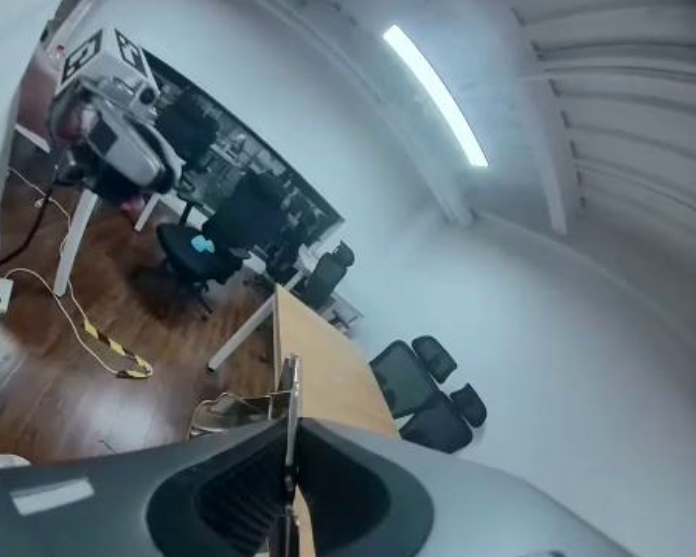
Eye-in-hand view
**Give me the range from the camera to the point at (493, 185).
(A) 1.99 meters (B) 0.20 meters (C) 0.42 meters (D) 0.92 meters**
A

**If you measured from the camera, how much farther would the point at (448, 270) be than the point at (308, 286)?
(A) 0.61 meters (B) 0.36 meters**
B

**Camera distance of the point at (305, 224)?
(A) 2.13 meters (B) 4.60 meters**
A

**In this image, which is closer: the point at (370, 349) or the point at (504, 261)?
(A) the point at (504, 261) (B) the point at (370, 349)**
A

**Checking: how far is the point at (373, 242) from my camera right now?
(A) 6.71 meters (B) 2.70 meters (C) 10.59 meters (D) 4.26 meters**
B

